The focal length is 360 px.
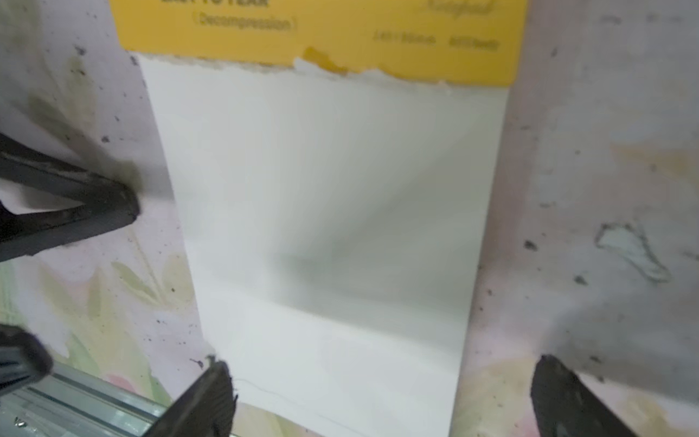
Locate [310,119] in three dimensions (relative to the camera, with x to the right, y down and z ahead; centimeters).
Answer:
(-0.9, -2.3, 8.9)

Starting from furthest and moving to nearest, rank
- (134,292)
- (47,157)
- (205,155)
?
(134,292), (47,157), (205,155)

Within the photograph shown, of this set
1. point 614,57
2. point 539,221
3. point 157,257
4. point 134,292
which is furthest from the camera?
point 134,292

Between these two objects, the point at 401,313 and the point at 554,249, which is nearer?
the point at 554,249

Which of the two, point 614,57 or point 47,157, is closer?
point 614,57

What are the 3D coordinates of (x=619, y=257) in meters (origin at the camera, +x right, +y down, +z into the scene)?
(0.063, 0.008, 0.081)

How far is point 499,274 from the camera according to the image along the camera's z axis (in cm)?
9.6

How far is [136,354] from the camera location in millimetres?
205

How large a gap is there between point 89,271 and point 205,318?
73mm

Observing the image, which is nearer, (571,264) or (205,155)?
(571,264)

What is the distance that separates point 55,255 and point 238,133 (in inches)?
5.90

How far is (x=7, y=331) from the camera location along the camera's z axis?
9.8 centimetres

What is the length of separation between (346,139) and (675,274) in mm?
80

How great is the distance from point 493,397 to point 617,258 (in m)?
0.059

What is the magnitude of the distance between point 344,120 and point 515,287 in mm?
61

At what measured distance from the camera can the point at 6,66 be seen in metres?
0.139

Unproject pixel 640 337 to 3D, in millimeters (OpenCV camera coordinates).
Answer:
(72, 27, 89)

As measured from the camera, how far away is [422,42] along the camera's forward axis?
0.201 feet

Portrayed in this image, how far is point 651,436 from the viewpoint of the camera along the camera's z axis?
0.101 meters

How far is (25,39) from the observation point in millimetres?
128

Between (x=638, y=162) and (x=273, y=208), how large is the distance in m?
0.091

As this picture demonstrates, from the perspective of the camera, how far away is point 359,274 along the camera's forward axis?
109 millimetres

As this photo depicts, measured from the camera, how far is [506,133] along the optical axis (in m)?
0.078
